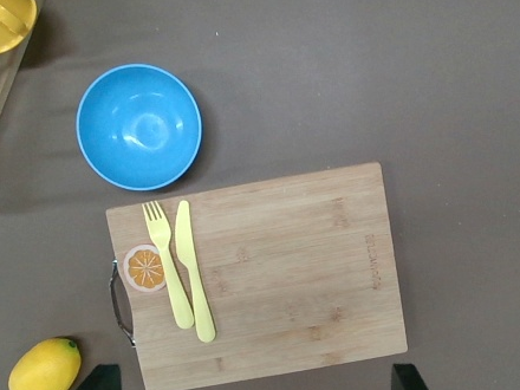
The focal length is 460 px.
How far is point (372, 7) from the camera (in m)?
0.53
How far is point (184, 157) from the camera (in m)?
0.51
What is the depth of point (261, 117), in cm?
54.5
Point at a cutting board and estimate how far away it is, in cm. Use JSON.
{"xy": [265, 273], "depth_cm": 55.1}
